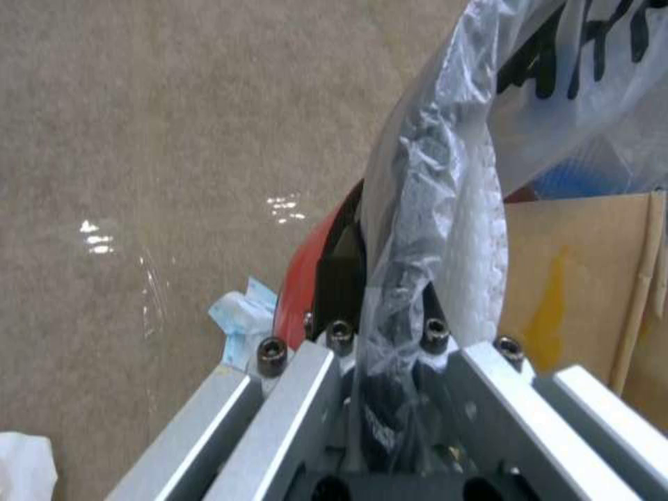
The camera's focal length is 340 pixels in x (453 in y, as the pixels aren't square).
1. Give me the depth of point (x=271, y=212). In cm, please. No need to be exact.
55
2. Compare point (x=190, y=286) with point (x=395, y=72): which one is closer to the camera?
point (x=190, y=286)
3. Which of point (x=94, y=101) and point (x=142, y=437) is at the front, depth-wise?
point (x=142, y=437)
